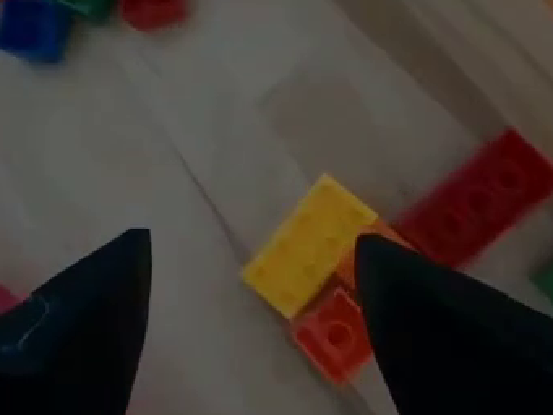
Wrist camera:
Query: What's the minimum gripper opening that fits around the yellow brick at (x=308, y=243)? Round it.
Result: 3 cm
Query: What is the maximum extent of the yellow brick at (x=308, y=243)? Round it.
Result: 6 cm
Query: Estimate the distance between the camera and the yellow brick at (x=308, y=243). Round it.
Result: 25 cm
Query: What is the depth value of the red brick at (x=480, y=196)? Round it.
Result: 23 cm
